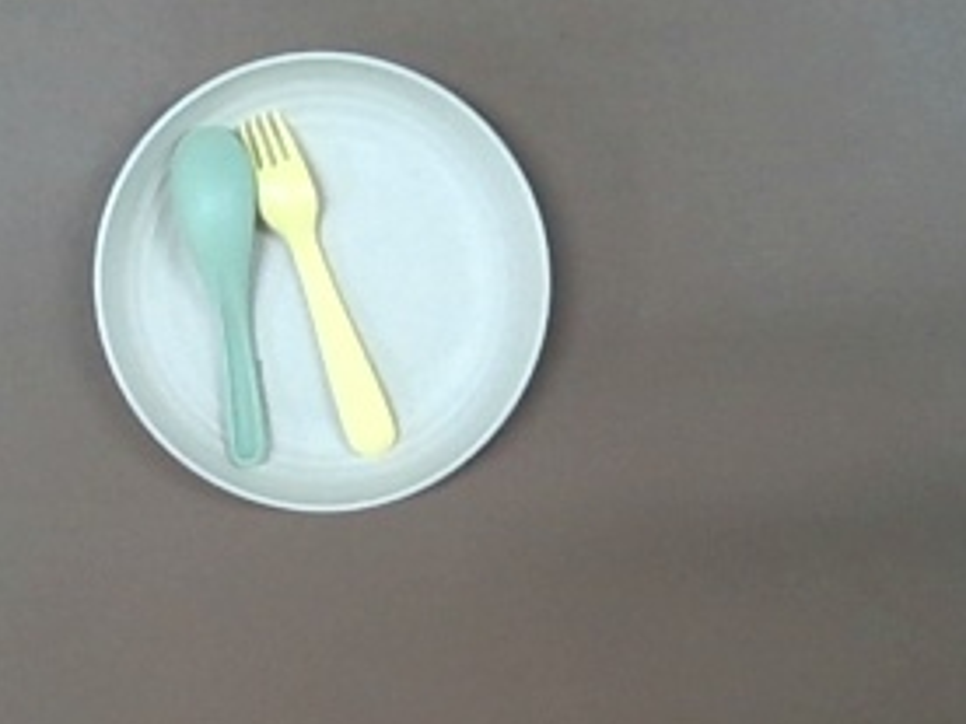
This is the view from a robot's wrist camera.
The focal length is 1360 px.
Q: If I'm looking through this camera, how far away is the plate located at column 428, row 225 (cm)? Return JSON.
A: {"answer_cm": 60.8}
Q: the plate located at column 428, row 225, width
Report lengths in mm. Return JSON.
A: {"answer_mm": 201}
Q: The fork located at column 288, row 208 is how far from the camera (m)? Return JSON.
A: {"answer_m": 0.596}
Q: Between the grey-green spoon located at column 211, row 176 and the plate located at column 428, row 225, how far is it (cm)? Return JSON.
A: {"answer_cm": 9.9}
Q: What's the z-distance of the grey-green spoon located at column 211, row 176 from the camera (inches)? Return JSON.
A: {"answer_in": 23.0}
